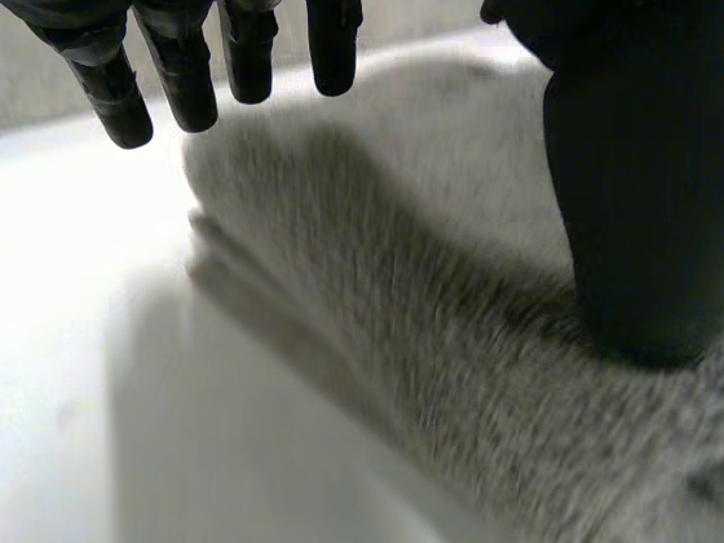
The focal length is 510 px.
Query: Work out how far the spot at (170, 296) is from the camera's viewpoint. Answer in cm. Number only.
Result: 36.5
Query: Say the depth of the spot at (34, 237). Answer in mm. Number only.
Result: 404
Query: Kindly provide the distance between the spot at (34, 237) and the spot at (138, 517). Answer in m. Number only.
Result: 0.263
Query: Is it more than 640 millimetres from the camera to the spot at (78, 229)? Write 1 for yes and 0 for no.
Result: 0
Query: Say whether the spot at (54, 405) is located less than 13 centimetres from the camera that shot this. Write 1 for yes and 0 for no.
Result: 0
